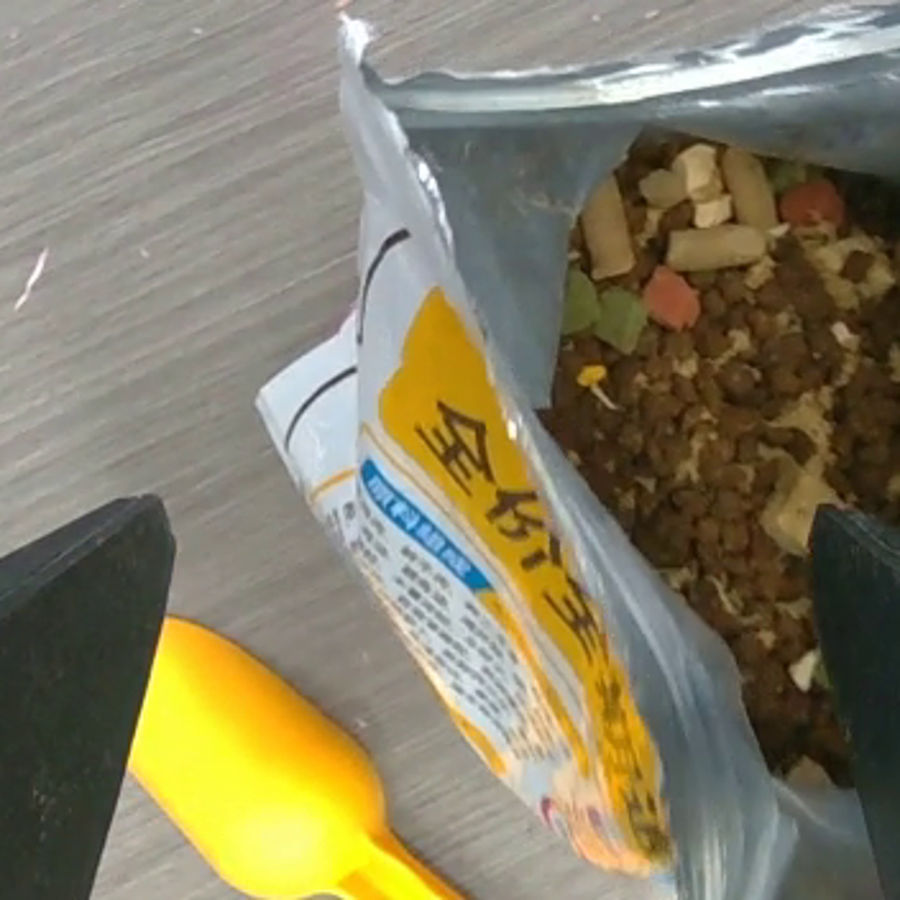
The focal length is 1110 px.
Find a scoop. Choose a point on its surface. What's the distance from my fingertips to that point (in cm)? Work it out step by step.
Where the fingertips would meet: pixel (481, 528), depth: about 14.9 cm
Scoop: pixel (262, 778), depth: about 36.0 cm
Forward = object depth - fingertip depth = 36.0 - 14.9 = 21.1 cm
Right of the fingertips: about -7.6 cm
Down from the fingertips: about 10.8 cm
Distance = sqrt(forward^2 + right^2 + down^2) = sqrt(21.1^2 + (-7.6)^2 + 10.8^2) = 24.9 cm
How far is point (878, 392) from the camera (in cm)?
28.8
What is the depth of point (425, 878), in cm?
37.9
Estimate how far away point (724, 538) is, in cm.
28.3
